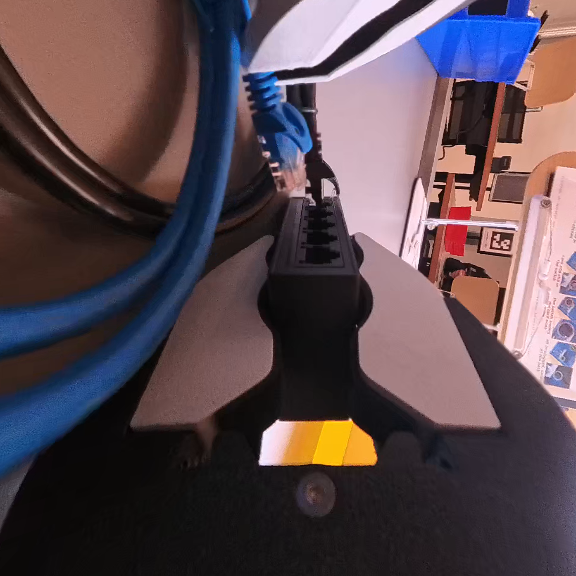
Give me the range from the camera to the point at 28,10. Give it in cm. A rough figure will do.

roughly 6 centimetres

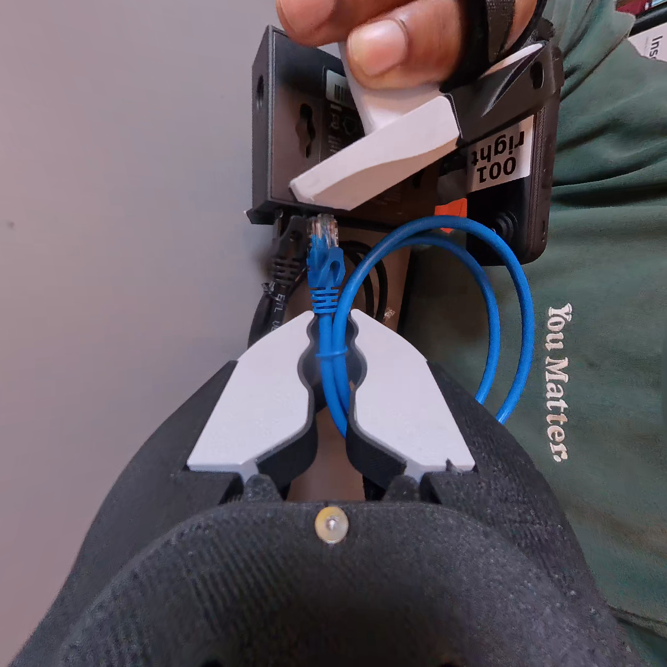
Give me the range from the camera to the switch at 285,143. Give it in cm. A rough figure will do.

roughly 10 centimetres

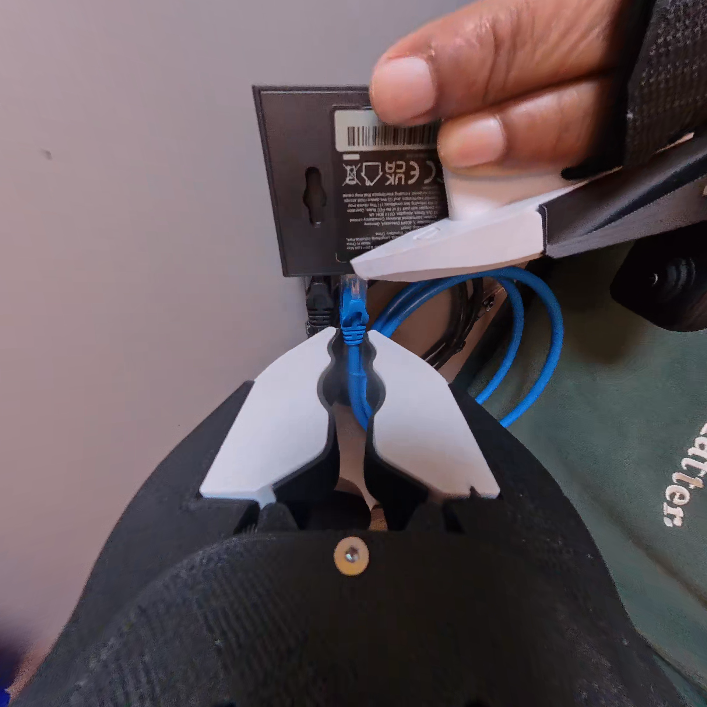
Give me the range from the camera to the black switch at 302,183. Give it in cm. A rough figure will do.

roughly 9 centimetres

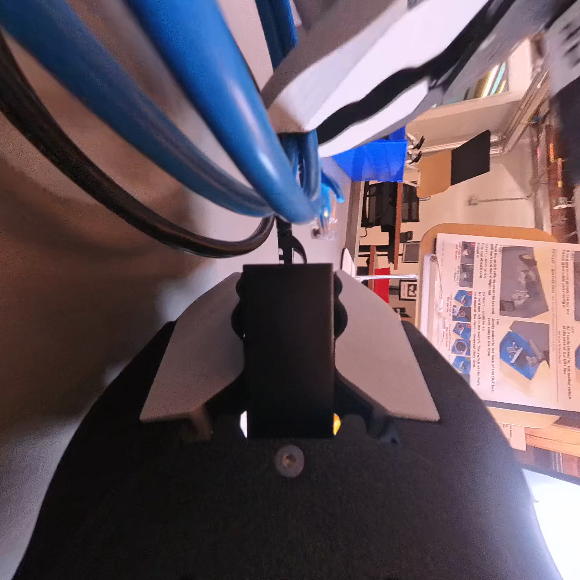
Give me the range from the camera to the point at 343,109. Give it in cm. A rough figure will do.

roughly 11 centimetres

